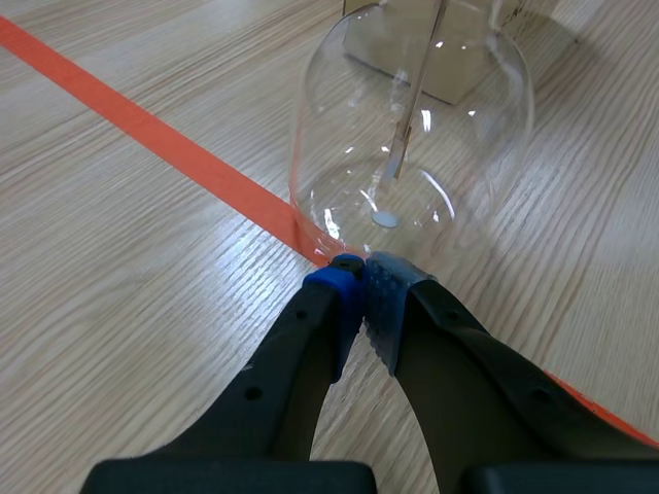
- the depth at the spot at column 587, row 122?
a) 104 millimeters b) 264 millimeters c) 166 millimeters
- b)
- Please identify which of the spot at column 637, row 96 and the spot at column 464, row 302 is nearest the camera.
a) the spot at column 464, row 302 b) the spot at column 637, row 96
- a)
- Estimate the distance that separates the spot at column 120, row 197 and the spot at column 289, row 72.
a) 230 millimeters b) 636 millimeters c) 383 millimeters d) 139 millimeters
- d)
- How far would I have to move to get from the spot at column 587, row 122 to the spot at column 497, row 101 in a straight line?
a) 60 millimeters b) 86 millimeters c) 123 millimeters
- a)
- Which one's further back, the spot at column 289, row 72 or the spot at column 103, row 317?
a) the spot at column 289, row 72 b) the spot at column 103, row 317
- a)
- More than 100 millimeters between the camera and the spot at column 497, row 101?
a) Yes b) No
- a)
